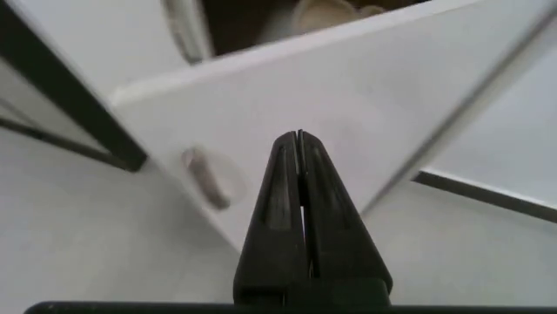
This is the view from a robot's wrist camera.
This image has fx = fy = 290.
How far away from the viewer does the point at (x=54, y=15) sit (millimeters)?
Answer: About 302 mm.
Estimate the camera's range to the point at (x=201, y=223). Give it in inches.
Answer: About 36.0 in.
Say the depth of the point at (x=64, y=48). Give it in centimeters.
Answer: About 34.5 cm.
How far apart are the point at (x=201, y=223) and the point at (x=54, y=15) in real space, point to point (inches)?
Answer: About 28.1 in.
